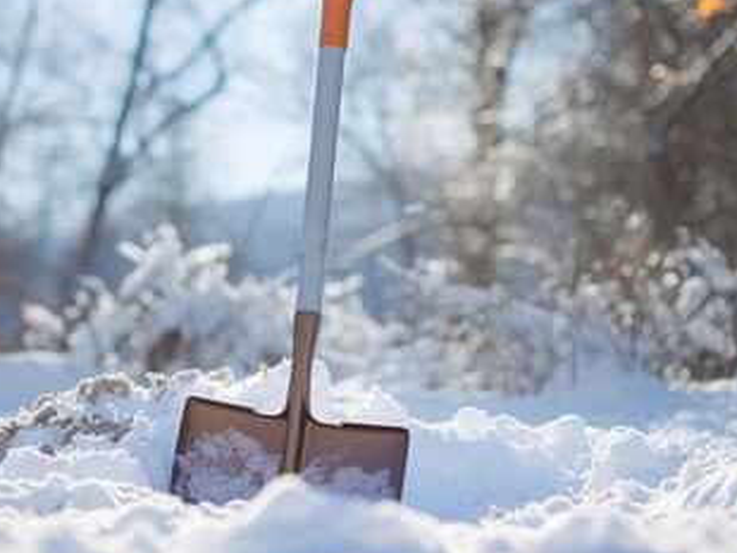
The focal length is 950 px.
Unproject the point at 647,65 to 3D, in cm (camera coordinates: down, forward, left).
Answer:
(-232, 1054, -306)

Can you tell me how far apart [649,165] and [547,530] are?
324 inches

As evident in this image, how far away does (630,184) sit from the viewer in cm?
1111

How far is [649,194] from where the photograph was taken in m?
10.5

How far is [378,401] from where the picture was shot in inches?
114

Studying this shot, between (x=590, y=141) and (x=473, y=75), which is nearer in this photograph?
(x=590, y=141)

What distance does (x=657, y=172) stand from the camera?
29.9 feet

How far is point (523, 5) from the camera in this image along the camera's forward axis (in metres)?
12.1

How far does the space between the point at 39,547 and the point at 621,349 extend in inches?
192

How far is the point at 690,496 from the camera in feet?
7.32

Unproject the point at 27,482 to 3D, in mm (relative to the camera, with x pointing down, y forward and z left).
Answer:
(472, 2132, 781)

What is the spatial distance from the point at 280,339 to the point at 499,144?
560 cm

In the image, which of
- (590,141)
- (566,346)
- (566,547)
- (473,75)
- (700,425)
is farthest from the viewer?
(473,75)

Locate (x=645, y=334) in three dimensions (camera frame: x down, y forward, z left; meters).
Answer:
(0.37, 6.03, -1.73)

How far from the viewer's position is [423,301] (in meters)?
6.95

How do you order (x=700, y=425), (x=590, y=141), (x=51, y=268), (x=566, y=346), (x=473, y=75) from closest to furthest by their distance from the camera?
(x=700, y=425) → (x=566, y=346) → (x=590, y=141) → (x=473, y=75) → (x=51, y=268)

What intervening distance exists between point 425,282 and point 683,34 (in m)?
5.23

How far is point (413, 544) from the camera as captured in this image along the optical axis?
150 centimetres

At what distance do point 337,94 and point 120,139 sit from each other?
32.1 feet

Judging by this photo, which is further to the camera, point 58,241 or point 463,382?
point 58,241

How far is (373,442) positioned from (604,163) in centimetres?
951

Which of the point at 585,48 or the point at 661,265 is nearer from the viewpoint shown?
the point at 661,265

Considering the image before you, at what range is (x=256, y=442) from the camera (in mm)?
2429
